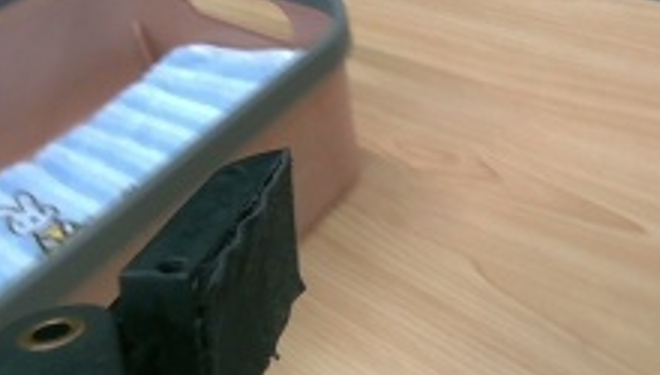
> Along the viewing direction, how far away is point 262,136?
That's 25.0 cm.
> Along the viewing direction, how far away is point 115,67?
That's 40.5 cm.
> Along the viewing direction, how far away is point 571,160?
That's 30.3 cm.
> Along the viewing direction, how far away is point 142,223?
That's 21.9 cm.
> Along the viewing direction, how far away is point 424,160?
That's 32.5 cm.
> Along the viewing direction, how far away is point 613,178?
That's 28.9 cm.
